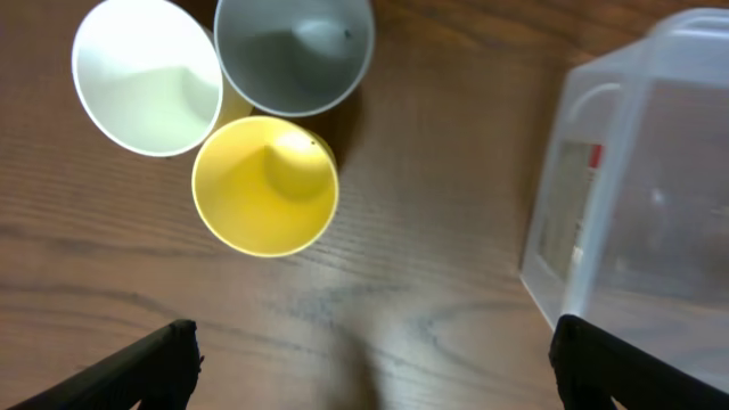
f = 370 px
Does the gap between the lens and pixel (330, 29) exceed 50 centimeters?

no

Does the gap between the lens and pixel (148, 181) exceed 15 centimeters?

yes

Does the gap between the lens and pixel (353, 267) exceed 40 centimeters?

no

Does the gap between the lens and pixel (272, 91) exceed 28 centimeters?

no

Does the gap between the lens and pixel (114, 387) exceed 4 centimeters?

yes

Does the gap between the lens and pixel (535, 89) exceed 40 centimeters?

no

